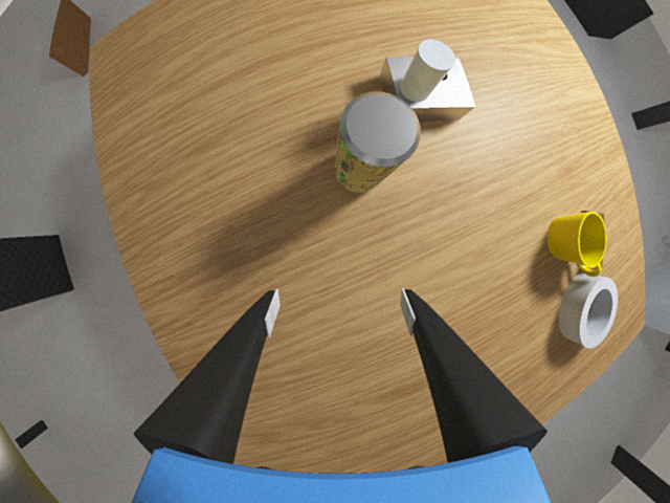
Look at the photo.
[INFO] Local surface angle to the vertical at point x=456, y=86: 90°
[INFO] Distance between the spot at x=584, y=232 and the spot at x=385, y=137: 345 mm
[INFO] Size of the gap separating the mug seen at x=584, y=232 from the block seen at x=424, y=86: 188 mm
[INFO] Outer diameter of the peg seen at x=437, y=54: 33 mm
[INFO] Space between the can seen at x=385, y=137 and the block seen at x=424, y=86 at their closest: 41 mm
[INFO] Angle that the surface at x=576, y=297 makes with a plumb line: 0°
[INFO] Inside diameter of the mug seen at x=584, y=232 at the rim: 67 mm
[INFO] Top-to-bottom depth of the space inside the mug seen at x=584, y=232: 58 mm
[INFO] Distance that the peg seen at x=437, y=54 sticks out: 67 mm
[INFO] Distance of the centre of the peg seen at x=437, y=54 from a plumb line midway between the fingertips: 204 mm
